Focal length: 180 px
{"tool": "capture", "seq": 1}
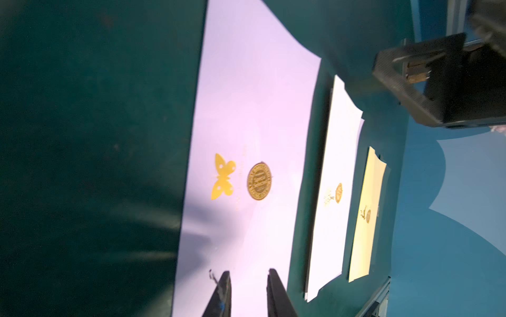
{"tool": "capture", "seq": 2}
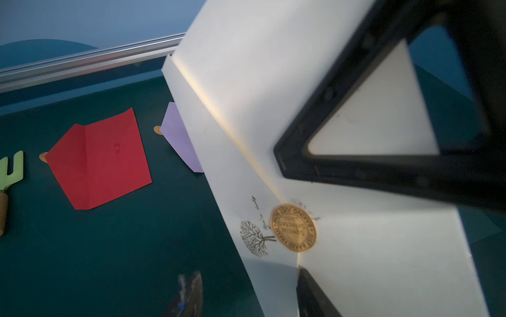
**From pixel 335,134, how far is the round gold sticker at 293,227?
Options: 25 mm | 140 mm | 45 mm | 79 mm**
45 mm

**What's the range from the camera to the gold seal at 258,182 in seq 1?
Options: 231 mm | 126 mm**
126 mm

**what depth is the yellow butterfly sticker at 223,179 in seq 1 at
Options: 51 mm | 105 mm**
105 mm

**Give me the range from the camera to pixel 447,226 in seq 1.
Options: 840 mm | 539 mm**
539 mm

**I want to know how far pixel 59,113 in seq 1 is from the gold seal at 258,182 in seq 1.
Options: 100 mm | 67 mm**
100 mm

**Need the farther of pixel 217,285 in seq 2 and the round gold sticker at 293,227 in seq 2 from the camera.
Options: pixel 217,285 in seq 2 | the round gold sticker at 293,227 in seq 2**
pixel 217,285 in seq 2

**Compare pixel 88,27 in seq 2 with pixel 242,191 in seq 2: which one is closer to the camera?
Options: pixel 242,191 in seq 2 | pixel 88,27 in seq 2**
pixel 242,191 in seq 2

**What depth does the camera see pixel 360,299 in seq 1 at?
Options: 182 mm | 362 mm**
362 mm

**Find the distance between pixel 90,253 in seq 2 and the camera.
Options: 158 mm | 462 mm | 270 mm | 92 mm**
270 mm

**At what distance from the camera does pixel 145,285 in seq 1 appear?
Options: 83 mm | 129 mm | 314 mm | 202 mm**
83 mm

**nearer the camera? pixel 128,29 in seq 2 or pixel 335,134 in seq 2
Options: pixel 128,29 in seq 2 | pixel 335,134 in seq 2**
pixel 335,134 in seq 2

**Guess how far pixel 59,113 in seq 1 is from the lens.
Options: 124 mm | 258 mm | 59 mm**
59 mm

